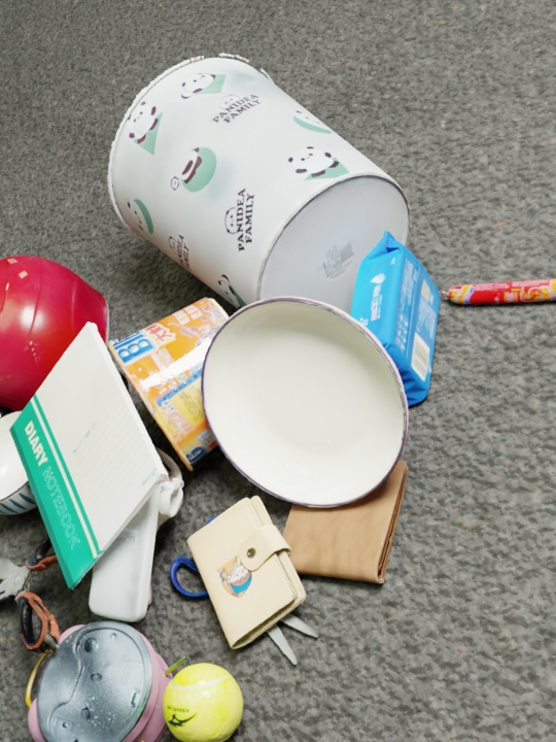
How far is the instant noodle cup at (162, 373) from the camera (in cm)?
93.1
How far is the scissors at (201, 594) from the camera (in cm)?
84.5
